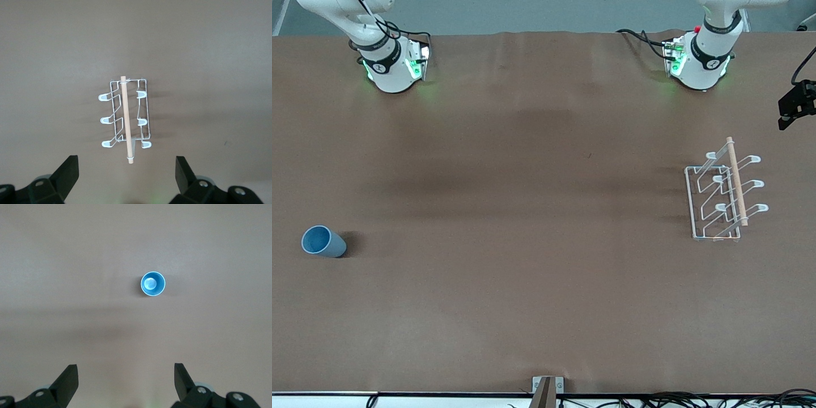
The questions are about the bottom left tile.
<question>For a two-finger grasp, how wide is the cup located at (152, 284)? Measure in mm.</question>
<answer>88 mm.</answer>
